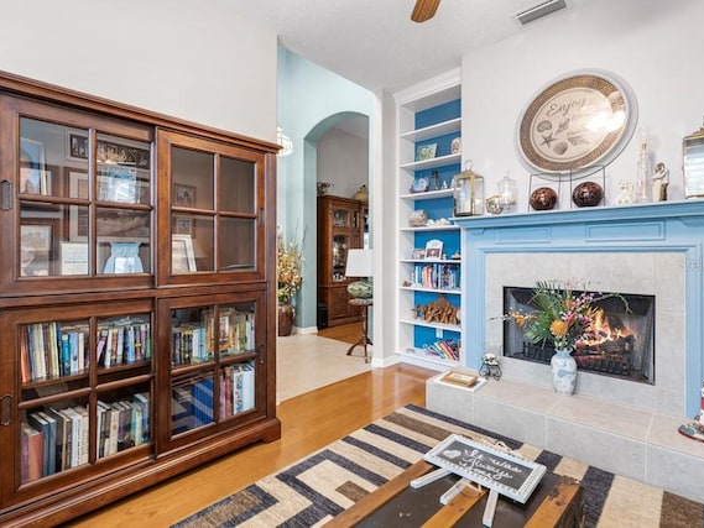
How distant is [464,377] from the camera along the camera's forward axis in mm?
2957

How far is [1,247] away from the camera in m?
1.59

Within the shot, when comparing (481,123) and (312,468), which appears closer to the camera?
(312,468)

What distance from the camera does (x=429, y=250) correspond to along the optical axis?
4.20 meters

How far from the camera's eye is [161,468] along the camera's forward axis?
2.02 meters

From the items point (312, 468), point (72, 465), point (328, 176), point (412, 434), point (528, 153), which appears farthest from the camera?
point (328, 176)

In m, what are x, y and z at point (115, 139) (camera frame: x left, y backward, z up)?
(1.25, -1.96, 0.66)

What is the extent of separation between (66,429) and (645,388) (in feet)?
11.3

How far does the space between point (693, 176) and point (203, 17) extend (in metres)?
3.24

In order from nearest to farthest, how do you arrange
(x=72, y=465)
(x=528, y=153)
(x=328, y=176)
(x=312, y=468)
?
(x=72, y=465) → (x=312, y=468) → (x=528, y=153) → (x=328, y=176)

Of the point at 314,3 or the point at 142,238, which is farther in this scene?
the point at 314,3

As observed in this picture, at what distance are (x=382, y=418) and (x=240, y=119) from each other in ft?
7.98

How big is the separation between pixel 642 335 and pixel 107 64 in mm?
3766

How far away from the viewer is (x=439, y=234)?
13.9ft

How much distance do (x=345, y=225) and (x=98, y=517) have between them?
5.41m

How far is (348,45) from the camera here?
3230 mm

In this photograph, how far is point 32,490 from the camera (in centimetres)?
167

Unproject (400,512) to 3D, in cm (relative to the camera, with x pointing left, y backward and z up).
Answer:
(-16, -122, -83)

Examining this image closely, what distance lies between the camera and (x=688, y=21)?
7.79 feet

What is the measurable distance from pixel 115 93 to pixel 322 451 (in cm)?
243

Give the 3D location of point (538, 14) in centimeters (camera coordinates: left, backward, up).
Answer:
(-145, -282, 193)

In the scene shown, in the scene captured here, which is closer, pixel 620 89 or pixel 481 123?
pixel 620 89

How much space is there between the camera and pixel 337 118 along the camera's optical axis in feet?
18.2
